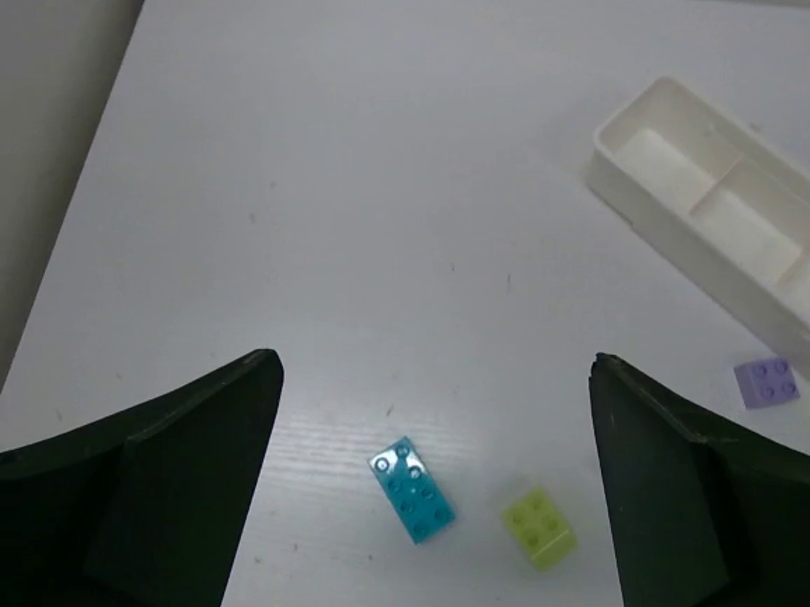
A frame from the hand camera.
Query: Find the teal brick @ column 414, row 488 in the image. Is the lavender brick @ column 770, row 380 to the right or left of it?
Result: Right
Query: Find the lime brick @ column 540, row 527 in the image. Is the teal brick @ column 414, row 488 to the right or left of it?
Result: Left
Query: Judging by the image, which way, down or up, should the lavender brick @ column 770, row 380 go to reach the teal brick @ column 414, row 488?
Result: Down
